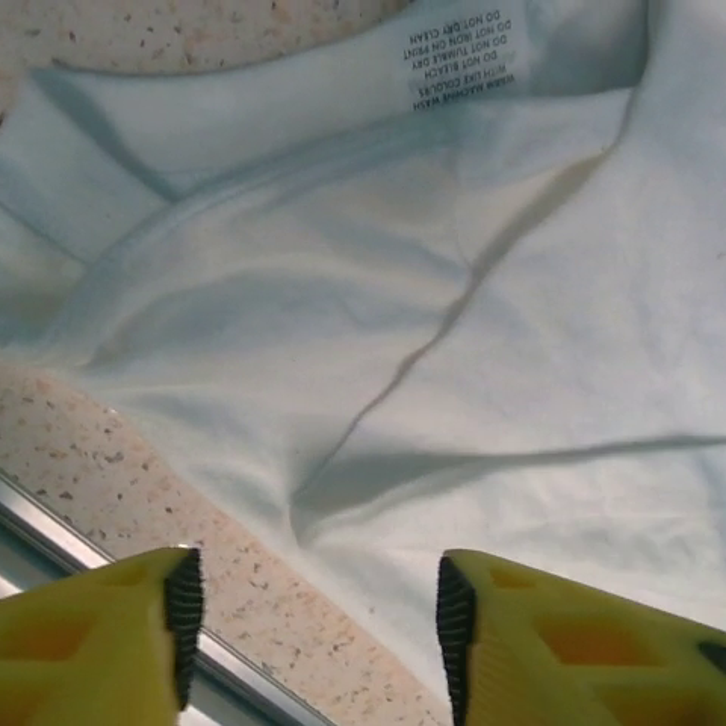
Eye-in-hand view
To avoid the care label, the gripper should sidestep left.
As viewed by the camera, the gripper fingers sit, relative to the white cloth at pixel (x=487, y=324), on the left.
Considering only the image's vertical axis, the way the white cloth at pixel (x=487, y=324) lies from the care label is down.
